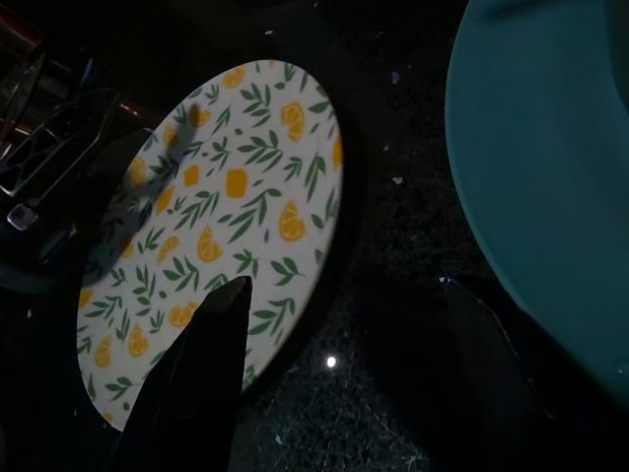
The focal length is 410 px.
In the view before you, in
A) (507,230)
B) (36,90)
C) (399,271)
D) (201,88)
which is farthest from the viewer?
(36,90)

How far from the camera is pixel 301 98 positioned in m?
0.188

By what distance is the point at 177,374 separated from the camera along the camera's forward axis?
0.072m

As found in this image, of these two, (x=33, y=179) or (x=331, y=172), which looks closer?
(x=331, y=172)

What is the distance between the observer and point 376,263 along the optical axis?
14.1 centimetres

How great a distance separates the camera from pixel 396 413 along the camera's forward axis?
0.119 metres

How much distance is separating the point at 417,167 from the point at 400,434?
85 millimetres

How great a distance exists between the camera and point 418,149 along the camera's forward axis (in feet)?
0.473

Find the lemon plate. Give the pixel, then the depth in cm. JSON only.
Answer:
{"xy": [214, 217], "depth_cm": 21.0}

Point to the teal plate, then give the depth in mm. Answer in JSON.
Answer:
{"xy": [559, 188], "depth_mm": 103}

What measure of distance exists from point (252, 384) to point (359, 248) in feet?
0.209

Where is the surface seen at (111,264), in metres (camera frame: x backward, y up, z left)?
(-0.254, -0.017, 0.126)

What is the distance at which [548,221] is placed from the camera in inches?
3.91

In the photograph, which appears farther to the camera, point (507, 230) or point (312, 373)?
point (312, 373)

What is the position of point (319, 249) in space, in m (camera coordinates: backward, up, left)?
(-0.152, -0.005, -0.002)

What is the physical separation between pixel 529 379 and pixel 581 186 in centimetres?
5.6

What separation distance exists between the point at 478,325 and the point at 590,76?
75 millimetres

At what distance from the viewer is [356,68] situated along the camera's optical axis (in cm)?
17.8

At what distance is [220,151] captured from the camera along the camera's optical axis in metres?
0.227
